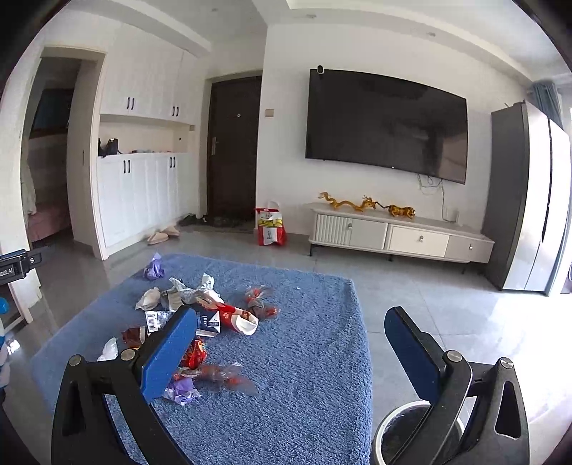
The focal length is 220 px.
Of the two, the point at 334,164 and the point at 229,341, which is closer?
the point at 229,341

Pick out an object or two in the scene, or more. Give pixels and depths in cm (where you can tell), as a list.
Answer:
- wall TV (386,125): 157.9 cm
- dark liner (404,435)
- blue rug (307,358): 32.0 cm
- tall grey fridge (526,197)

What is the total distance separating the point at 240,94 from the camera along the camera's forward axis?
233.7 cm

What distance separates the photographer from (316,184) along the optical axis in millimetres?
1932

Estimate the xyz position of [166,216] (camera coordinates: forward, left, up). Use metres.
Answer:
(2.359, 1.506, 0.324)

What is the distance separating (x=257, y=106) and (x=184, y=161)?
45.76 inches

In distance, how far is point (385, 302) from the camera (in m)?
1.24

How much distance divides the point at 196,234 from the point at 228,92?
6.321ft

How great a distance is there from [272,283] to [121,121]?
2.33 m

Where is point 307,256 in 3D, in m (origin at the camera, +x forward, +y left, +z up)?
(1.854, -0.136, -0.105)

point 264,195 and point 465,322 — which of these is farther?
point 264,195

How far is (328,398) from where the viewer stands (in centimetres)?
24.7

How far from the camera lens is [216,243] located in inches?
80.29

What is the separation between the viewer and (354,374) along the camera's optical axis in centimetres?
28.3

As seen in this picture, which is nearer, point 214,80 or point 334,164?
point 334,164

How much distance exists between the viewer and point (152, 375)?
0.06m

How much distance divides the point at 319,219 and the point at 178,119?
6.976ft

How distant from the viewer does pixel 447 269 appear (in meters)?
1.67
